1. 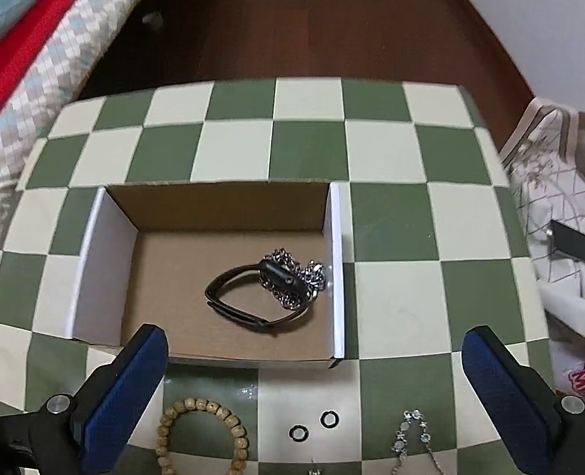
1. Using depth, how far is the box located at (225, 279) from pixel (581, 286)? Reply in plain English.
It comes to 62.1 centimetres.
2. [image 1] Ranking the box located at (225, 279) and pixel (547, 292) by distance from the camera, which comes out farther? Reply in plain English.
Pixel (547, 292) is further.
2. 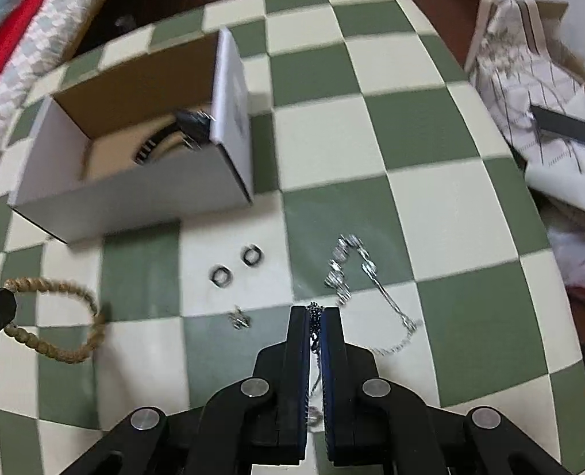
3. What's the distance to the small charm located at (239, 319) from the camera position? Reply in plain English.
It's 21.2 centimetres away.
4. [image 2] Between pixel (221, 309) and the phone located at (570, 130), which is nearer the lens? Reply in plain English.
Should be pixel (221, 309).
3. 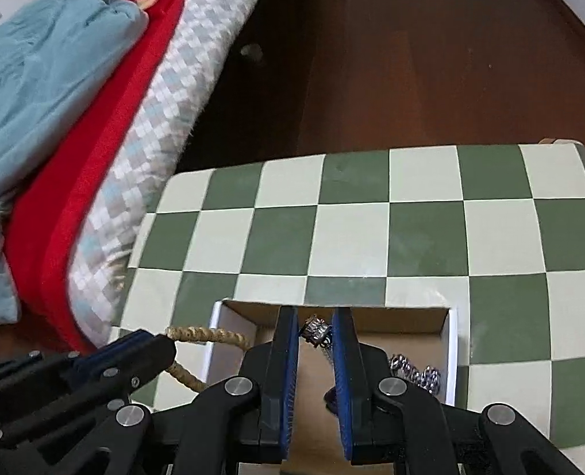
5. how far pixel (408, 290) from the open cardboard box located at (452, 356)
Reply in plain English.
About 10.3 centimetres, straight-line.
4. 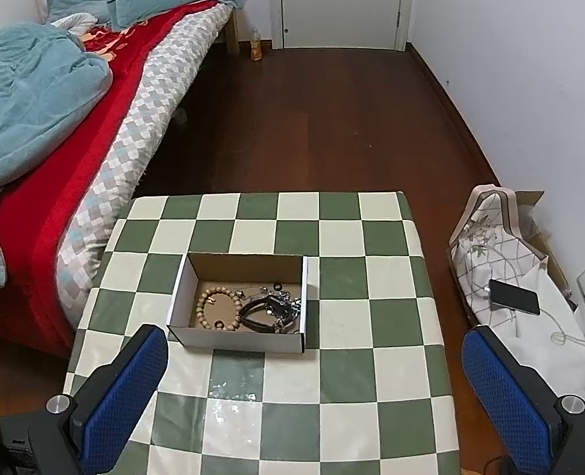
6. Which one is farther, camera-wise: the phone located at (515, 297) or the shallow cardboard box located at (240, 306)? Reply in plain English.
The phone, it's more distant.
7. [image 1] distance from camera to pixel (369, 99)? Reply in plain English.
36.5 centimetres.
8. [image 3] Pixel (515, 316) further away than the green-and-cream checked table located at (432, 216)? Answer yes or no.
No.
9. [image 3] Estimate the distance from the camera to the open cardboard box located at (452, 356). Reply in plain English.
Depth: 19.6 centimetres.
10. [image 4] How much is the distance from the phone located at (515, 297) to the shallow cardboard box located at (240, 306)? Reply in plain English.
66.4 centimetres or so.
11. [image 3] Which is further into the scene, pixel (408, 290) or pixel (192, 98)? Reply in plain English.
Pixel (192, 98) lies farther out.
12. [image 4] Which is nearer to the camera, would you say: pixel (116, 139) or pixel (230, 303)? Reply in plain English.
The closer one is pixel (230, 303).
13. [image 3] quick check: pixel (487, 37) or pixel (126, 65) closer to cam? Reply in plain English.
That's pixel (126, 65).
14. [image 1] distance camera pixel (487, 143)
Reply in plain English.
33.6 centimetres, roughly.
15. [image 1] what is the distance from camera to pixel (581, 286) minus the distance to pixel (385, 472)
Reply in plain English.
27.6 centimetres behind.
